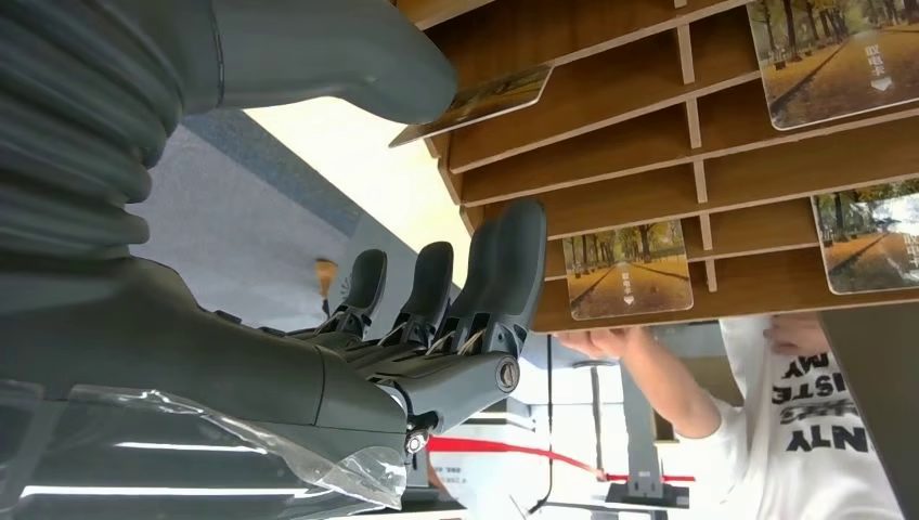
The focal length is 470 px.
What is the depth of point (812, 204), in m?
0.19
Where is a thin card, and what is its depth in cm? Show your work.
Pixel: (626, 268)
Endpoints: (567, 280), (687, 263)
Size in pixels = sqrt((687 - 567)^2 + (280 - 263)^2) = 121 px
Physical size ≈ 5.3 cm
Depth = focal length * physical size / size in pixels = 470 * 5.3 / 121 = 20.6 cm
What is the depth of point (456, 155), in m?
0.20
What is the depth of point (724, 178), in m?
0.19
